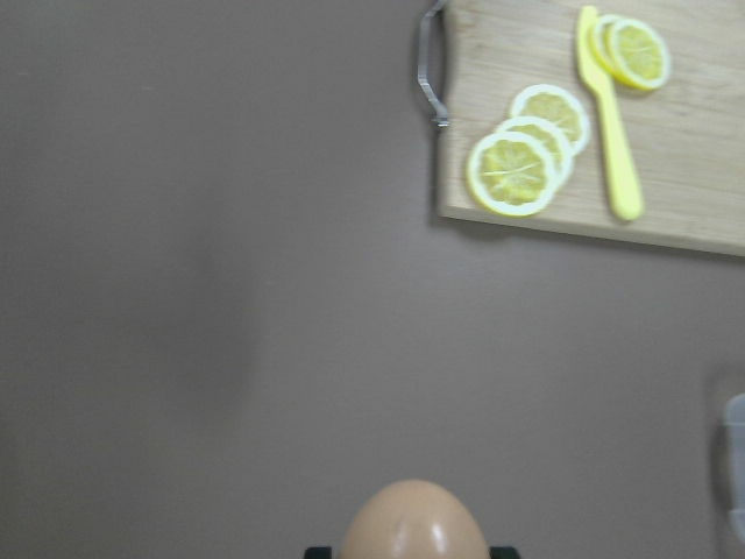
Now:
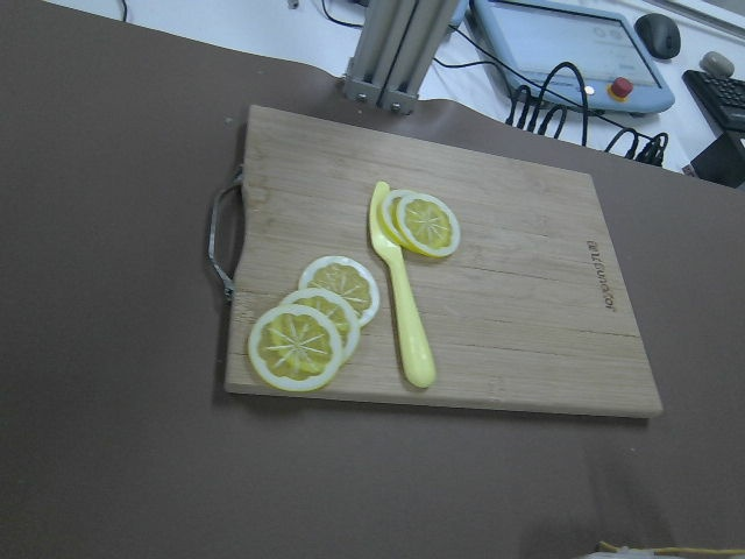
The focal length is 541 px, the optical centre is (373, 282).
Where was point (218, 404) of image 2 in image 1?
[437, 224]
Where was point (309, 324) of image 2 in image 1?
[524, 151]
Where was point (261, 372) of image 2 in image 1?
[480, 195]
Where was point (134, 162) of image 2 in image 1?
out of view
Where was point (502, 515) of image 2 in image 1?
[691, 343]
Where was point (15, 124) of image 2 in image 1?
out of view
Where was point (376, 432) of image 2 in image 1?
[578, 260]
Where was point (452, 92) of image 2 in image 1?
out of view
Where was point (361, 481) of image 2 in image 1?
[565, 302]
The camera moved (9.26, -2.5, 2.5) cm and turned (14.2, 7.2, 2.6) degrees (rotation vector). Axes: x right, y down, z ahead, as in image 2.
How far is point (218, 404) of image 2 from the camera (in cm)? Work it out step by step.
Match in image 1: (437, 224)
Lens distortion: small
Corrected for the turn = (437, 224) rotated by (-14.2, -7.2, -2.6) degrees = (369, 358)
Parallax in x = 369 - 218 = 151 px
Pixels from centre = 369 - 373 = -4 px
Depth = (focal length * move right - pixels from centre * move ahead) / parallax = (541 * 9.26 - (-4) * 2.5) / 151 = (5009.66 - (-10)) / 151 = 5019.66 / 151 = 33.2 cm
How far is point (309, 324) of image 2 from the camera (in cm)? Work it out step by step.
Match in image 1: (524, 151)
Lens distortion: small
Corrected for the turn = (524, 151) rotated by (-14.2, -7.2, -2.6) degrees = (447, 284)
Parallax in x = 447 - 309 = 138 px
Pixels from centre = 447 - 373 = 74 px
Depth = (focal length * move right - pixels from centre * move ahead) / parallax = (541 * 9.26 - 74 * 2.5) / 138 = (5009.66 - 185) / 138 = 4824.66 / 138 = 35.0 cm
